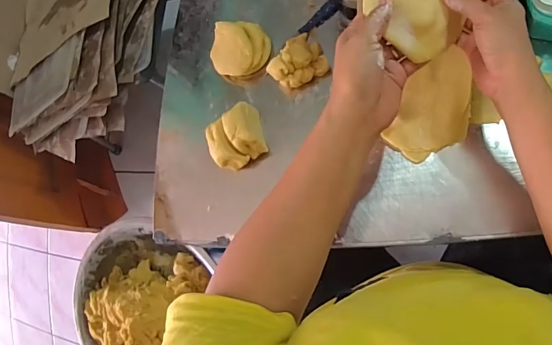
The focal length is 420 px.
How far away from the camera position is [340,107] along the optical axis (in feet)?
1.101

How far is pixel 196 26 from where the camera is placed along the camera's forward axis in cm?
56.3

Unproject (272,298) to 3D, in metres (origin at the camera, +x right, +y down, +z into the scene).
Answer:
(-0.007, 0.105, 0.347)

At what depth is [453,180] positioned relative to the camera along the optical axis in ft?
1.389

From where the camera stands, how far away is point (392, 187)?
1.457 ft

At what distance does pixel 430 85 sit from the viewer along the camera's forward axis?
16.52 inches

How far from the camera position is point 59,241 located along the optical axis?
54.77 inches

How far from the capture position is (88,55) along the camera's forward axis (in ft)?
2.438

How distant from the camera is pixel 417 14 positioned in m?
0.342

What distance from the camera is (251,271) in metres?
0.348

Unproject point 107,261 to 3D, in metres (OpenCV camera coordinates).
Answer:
(-0.361, 0.182, 0.820)
